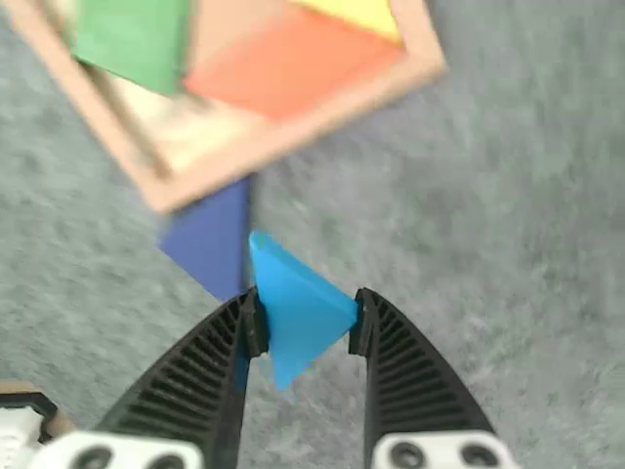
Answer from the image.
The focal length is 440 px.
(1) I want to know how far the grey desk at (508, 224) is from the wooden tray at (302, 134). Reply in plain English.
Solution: Looks like 9.6 cm.
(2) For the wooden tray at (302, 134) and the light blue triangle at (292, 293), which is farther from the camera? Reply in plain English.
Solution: The wooden tray lies farther out.
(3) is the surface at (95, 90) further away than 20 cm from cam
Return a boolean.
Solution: False
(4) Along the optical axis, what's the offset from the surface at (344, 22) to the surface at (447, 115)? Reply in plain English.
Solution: Roughly 2.3 cm farther from the camera.
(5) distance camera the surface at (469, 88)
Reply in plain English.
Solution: The camera is 16.3 cm from the surface at (469, 88).
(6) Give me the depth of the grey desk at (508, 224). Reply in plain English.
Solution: 18.7 cm, roughly.
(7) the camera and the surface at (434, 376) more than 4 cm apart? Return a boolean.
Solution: True
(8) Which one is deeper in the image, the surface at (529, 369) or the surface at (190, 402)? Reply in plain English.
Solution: The surface at (529, 369) is deeper.
